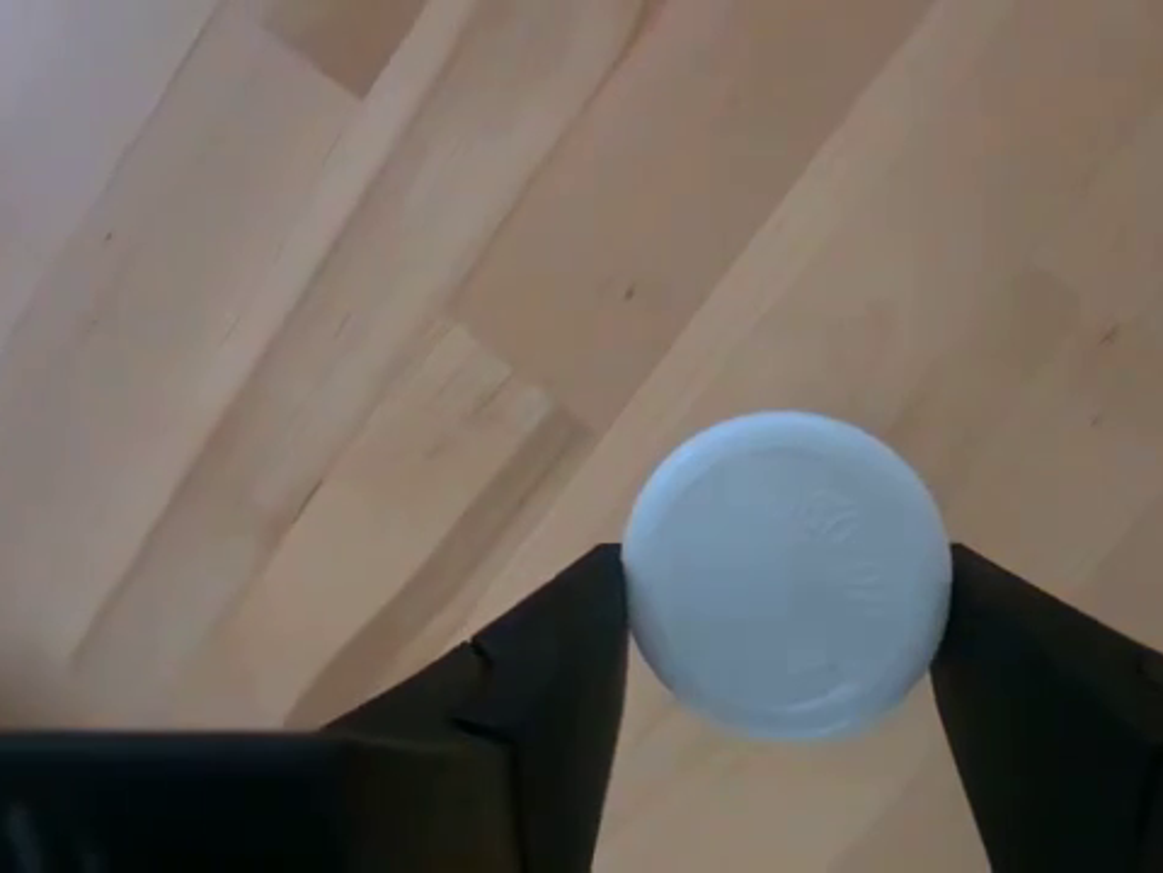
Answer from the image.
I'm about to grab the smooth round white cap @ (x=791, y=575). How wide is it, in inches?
1.5
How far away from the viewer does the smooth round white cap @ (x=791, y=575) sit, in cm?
9.3
